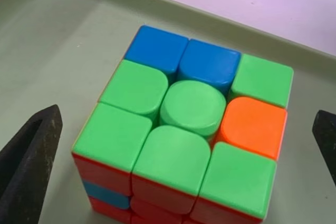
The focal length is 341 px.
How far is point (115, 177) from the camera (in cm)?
9.6
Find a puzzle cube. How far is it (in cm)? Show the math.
Location: (188, 127)
Opposite edges: (90, 116), (276, 170)
Size in the image = sqrt((276 - 90)^2 + (170 - 116)^2) = 194 px
Physical size ≈ 5.5 cm
Depth = focal length * physical size / size in the image = 341 * 5.5 / 194 = 9.7 cm
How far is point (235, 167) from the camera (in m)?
0.093
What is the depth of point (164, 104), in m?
0.102
